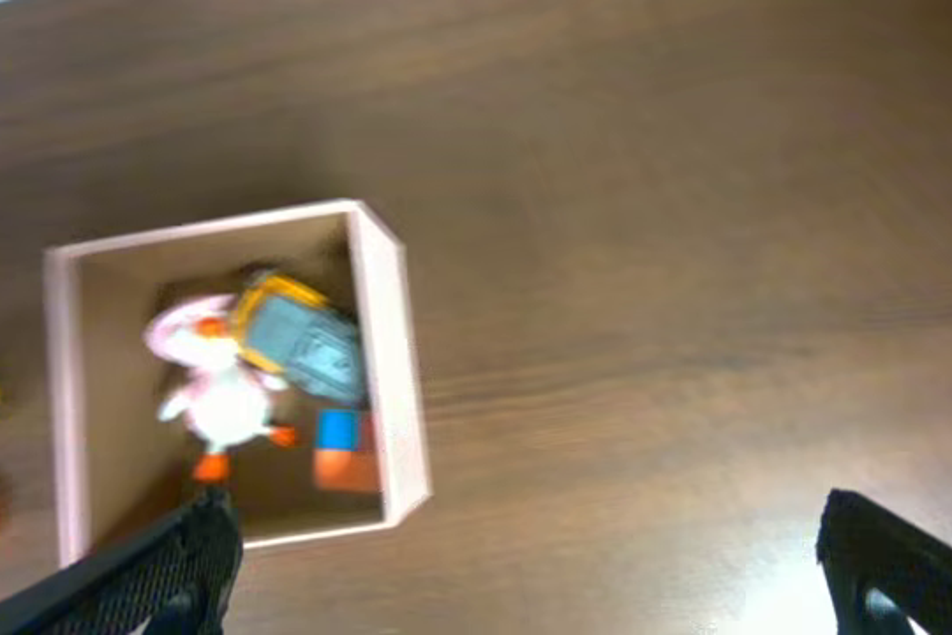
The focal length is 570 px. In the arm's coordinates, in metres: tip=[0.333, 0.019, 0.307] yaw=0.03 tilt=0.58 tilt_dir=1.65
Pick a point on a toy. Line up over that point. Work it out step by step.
Toy: at (224, 403)
Going straight down, the gripper lands at: (533, 430)
Error right in the picture ≈ -0.204 m
Error up in the picture ≈ 0.019 m
Picture right, in the arm's axes = (cos(yaw), sin(yaw)) = (cos(0.03), sin(0.03)) = (1.000, 0.030)
Picture up, in the arm's axes = (-sin(yaw), cos(yaw)) = (-0.030, 1.000)
Move = error right × picture right + error up × picture up = -0.204 × (1.000, 0.030) + 0.019 × (-0.030, 1.000) = (-0.205, 0.013) m
New position = tip + move = (0.333, 0.019) + (-0.205, 0.013) = (0.128, 0.032) m
Distance to move = √((-0.205)² + 0.013²) = 0.205 m
Lined up before moving (within 0.02 m)? 0.205 ≥ 0.02, so no
